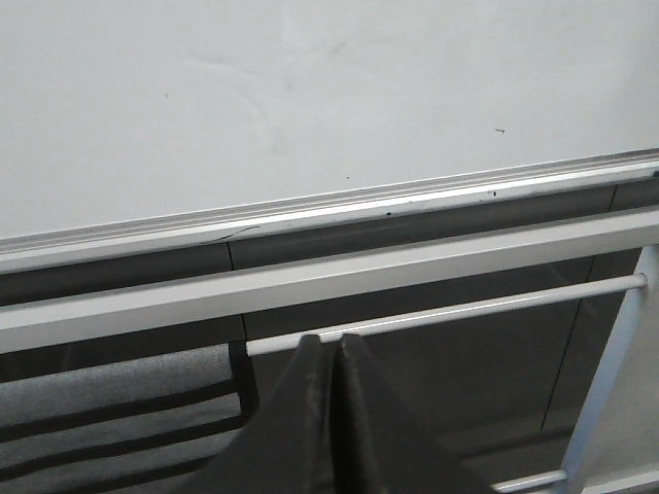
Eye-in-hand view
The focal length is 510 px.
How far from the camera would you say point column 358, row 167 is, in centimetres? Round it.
27cm

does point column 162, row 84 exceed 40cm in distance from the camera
no

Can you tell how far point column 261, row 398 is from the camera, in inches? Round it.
15in

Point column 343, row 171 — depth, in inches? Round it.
11in

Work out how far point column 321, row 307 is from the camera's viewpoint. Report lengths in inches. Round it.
13in

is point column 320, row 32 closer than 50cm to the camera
yes

